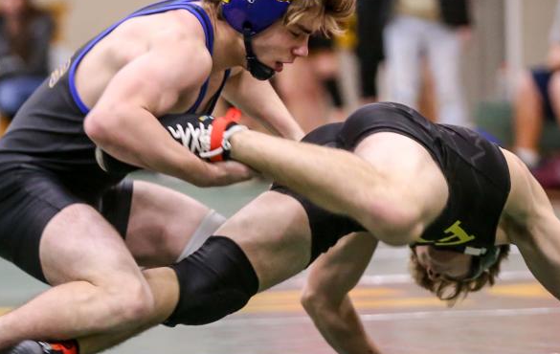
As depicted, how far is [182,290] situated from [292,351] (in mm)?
1392

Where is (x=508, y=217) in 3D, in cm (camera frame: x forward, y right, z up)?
(529, 53, -9)

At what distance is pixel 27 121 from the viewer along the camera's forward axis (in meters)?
5.43

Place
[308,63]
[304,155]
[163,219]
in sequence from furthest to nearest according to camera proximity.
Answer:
[308,63] > [163,219] > [304,155]

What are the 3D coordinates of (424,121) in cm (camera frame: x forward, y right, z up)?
(520, 33, 13)

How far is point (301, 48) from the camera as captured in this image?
5408 millimetres

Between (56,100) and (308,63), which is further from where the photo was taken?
(308,63)

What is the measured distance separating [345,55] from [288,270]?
17.8 m

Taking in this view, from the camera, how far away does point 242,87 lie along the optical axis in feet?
19.5

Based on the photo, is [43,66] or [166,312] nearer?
[166,312]

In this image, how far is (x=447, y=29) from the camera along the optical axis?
1418 centimetres

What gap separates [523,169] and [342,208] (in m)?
0.72

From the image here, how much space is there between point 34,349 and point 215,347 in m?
1.87

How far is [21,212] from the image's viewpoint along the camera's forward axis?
5.17 meters

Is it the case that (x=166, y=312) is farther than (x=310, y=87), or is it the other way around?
(x=310, y=87)

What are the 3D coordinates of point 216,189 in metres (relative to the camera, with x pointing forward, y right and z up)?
(14.17, -0.39, -0.08)

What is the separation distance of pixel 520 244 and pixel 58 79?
117 cm

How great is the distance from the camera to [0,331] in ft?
15.9

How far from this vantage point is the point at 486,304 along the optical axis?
760 cm

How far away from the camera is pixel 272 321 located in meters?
7.22

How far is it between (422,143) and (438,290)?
1.97 ft

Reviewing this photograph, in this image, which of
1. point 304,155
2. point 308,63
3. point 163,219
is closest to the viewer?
point 304,155

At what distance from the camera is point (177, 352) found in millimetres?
6412
